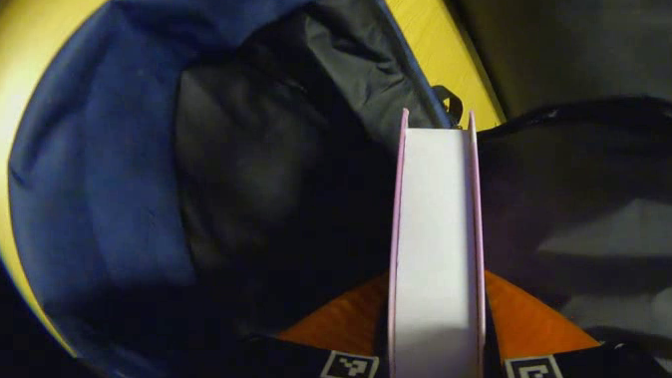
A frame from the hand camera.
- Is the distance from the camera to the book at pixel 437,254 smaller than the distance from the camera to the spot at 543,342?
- Nope
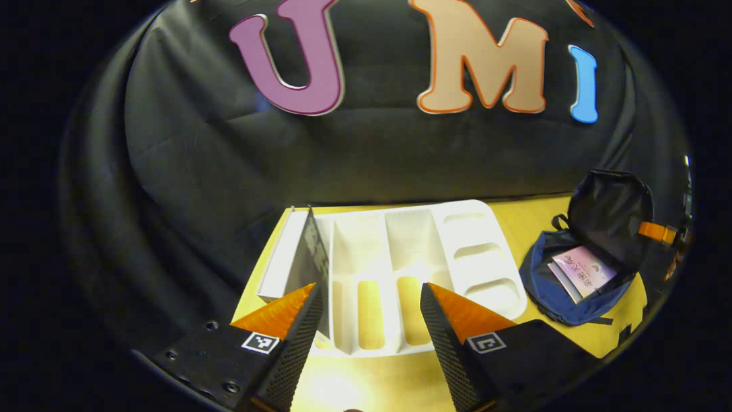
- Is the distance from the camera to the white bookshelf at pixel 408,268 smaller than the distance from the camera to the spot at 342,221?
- Nope
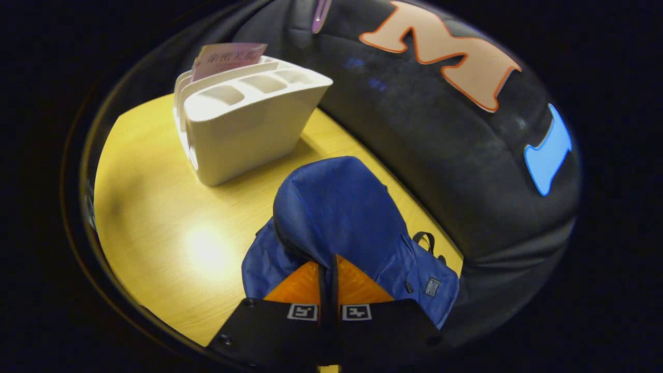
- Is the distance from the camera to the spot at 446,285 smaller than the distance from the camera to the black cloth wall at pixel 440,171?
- Yep
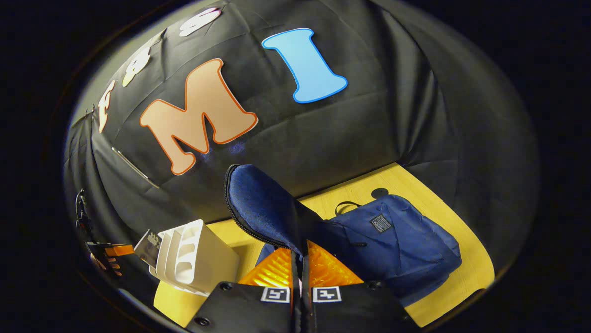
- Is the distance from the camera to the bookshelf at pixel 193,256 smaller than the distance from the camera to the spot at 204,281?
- Nope
